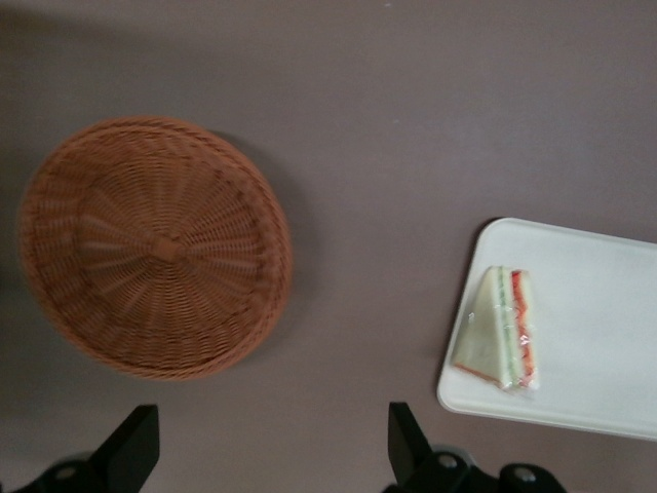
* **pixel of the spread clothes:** No spread clothes in this image.
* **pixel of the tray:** <594, 308>
